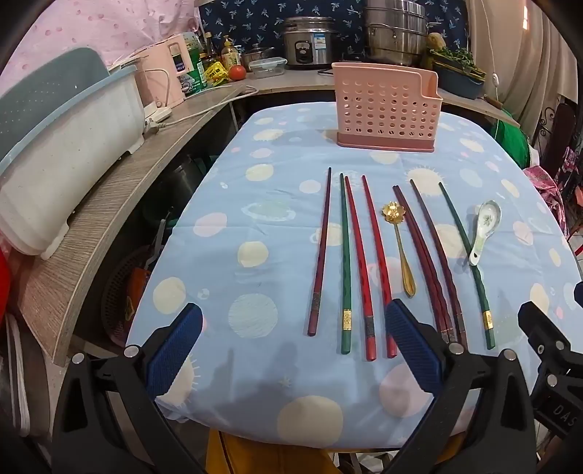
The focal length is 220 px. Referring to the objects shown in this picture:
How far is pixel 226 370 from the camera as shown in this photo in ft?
0.549

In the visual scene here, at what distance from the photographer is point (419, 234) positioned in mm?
227

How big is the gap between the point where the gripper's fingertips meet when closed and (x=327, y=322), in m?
0.077

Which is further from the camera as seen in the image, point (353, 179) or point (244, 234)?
point (353, 179)

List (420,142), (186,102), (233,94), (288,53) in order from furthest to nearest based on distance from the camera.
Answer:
(288,53), (186,102), (233,94), (420,142)

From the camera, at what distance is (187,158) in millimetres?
561

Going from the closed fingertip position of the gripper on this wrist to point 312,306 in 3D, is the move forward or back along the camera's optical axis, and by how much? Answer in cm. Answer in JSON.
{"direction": "forward", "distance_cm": 6.6}

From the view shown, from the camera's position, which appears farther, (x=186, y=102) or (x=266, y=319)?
(x=186, y=102)

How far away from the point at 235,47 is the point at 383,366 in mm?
1261

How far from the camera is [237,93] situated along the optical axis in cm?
54.7

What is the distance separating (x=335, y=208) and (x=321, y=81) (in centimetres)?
56.9

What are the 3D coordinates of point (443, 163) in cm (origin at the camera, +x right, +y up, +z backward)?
(26.1, 12.7, -30.8)

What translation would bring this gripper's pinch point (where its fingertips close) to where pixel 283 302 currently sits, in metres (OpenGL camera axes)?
(-0.008, -0.027, -0.075)

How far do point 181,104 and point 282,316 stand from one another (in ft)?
2.279

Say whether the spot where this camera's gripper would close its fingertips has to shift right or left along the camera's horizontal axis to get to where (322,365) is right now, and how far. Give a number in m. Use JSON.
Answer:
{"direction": "right", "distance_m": 0.026}

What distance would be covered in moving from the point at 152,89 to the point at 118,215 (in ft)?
1.671

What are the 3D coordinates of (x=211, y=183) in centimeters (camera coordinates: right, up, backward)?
(-13.2, 8.8, -34.6)

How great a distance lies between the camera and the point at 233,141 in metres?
0.442

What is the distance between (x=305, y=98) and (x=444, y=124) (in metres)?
0.423

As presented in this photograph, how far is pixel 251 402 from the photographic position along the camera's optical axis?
0.147 m

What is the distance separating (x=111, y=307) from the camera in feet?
1.421

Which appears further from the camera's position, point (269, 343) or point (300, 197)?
point (300, 197)

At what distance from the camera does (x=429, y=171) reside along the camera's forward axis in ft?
0.971

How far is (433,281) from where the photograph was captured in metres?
0.189

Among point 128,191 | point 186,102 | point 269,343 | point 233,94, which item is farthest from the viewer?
point 186,102

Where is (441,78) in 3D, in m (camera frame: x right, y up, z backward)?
(0.580, 0.611, -0.557)

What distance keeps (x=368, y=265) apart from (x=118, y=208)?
0.321 m
